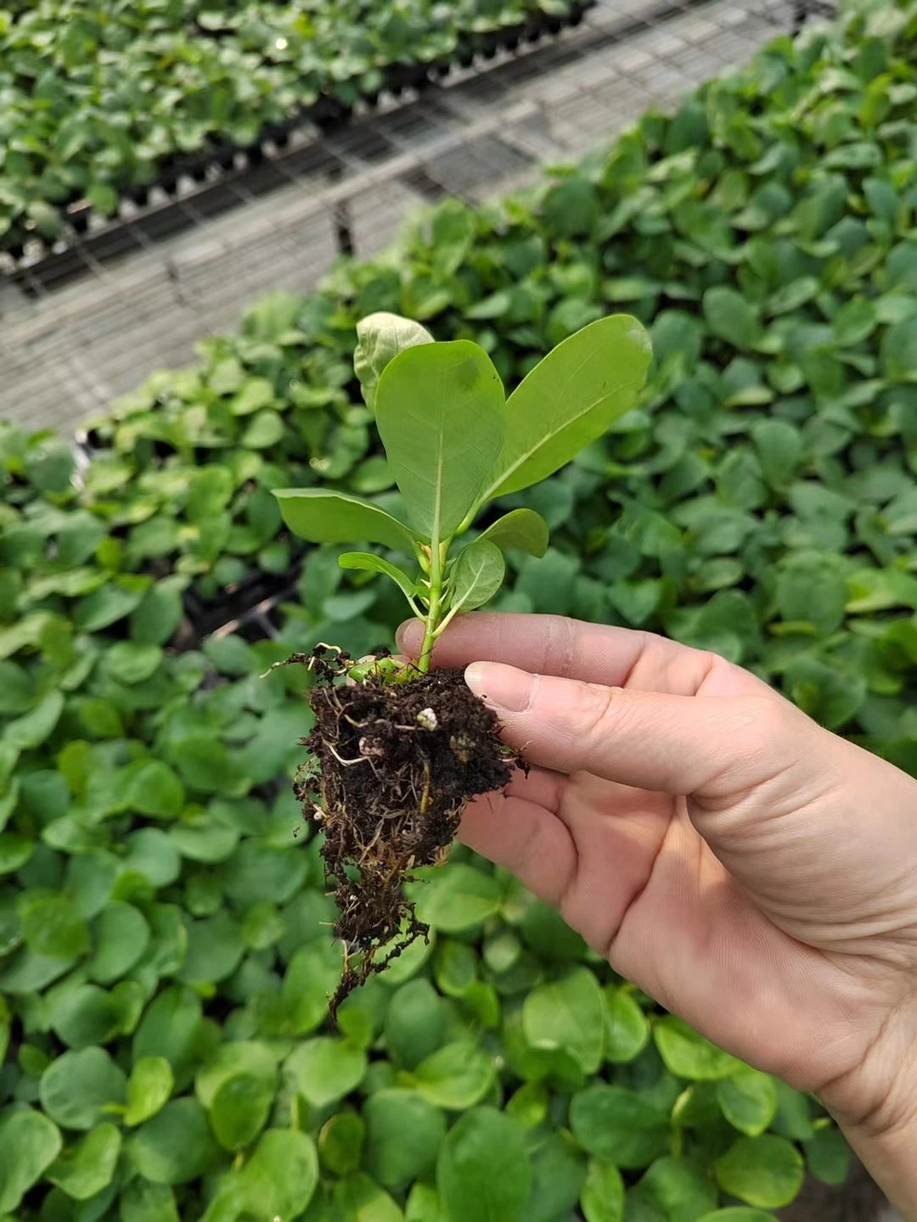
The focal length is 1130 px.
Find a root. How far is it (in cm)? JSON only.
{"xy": [391, 796], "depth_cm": 21.6}
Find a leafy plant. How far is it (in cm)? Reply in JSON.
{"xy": [466, 452], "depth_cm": 20.9}
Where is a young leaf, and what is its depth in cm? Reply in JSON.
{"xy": [439, 430], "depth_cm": 20.5}
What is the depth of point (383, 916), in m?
0.231
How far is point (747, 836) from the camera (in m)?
0.221
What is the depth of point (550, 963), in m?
0.299
